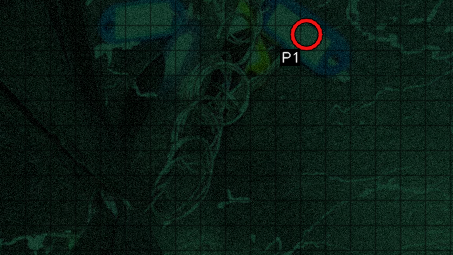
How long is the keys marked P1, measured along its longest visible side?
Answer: 2 inches
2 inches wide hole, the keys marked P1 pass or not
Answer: yes
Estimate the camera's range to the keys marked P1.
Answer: 10 inches
